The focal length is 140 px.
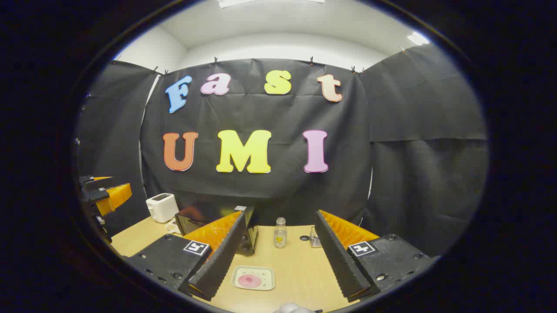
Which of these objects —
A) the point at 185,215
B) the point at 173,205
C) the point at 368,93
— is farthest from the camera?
the point at 368,93

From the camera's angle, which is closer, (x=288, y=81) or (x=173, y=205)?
(x=173, y=205)

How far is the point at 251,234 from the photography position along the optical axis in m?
0.49

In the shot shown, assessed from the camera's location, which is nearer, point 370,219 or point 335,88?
point 370,219

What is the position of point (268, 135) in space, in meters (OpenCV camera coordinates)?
(-0.063, -0.174, 0.853)

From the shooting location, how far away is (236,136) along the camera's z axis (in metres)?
0.85

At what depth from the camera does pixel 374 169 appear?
0.81 metres

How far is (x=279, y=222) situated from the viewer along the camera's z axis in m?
0.54

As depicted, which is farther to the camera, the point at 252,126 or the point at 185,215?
the point at 252,126

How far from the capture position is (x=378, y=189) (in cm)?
74.2

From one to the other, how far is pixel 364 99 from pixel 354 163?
1.973 feet

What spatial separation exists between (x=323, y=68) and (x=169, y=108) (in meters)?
1.30

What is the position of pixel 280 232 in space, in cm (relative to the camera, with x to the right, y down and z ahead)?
(1.1, 35.9, 53.5)

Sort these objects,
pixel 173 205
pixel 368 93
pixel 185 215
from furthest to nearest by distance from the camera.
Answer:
pixel 368 93, pixel 173 205, pixel 185 215

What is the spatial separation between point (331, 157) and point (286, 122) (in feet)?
1.27

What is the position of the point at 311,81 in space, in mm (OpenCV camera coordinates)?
(251, -678, 882)

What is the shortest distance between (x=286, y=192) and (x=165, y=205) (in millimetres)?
801

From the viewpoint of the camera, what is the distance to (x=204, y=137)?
0.81 metres

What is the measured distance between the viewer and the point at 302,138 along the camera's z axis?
2.802ft

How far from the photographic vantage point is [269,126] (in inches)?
33.91

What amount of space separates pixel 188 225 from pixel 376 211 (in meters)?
1.09

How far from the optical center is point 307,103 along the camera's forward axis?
2.852ft

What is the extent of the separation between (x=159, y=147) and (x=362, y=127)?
5.001ft
